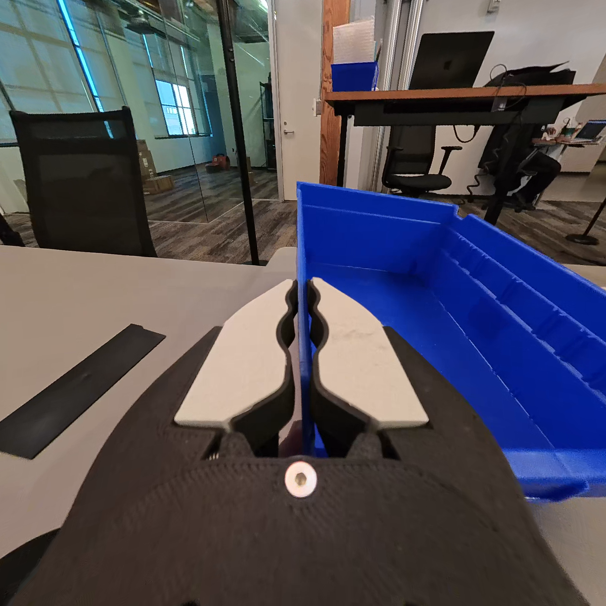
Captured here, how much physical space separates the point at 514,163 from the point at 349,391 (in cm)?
211.3

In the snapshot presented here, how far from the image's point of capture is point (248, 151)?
15.487 feet

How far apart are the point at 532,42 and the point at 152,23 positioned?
5.694 m

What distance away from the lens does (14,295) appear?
1.563 ft

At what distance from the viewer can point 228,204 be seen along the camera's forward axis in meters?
3.836

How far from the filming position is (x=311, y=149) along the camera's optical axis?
3582 millimetres

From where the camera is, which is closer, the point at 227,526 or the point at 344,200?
the point at 227,526

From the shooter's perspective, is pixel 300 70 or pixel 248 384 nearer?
pixel 248 384

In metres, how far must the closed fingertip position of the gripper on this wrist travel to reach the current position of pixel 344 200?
0.213

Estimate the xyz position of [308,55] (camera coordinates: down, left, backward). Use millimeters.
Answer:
(-2944, -66, -3026)

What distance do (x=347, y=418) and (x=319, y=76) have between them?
4147 mm

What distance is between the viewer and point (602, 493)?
13.2 cm

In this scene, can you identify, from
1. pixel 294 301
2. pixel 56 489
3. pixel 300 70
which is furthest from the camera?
pixel 300 70

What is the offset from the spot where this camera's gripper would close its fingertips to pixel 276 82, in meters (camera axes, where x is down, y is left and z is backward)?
(-2.788, 0.335, -3.084)

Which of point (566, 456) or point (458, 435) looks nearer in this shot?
point (458, 435)

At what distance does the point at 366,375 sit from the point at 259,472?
39 millimetres

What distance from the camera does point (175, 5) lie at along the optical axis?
3.437 metres

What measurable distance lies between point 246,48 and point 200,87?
139.3 cm

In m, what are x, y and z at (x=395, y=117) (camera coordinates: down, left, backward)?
(-0.925, -0.464, -1.268)

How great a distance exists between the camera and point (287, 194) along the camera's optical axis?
399.0 centimetres

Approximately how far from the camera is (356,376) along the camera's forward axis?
7.4cm

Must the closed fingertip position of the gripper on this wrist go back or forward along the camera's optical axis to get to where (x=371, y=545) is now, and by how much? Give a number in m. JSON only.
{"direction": "back", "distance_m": 0.101}

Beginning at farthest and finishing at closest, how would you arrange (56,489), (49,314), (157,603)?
(49,314)
(56,489)
(157,603)

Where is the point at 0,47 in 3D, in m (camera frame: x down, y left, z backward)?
(-3.416, 4.054, -3.403)

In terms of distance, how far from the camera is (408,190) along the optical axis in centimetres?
232.0

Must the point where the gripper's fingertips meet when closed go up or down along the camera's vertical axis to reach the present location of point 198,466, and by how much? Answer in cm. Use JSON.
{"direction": "down", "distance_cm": 4.3}

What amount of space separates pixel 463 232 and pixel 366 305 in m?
0.148
